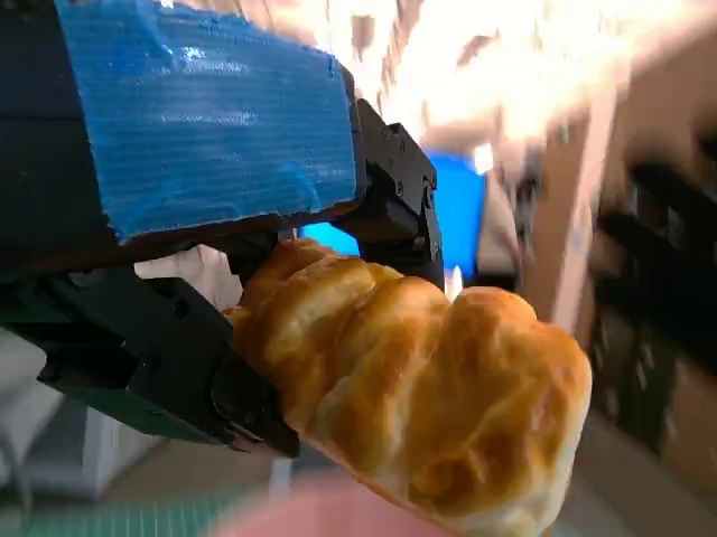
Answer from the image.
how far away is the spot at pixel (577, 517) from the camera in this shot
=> Roughly 1.727 m.
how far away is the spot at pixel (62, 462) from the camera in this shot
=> Roughly 1.344 m.
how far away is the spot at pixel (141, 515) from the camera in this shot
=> Roughly 0.330 m.
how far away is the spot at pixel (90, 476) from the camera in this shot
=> Roughly 1.372 m.
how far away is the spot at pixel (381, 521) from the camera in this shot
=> Roughly 0.250 m.
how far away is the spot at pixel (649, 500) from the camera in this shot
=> Roughly 1.937 m.
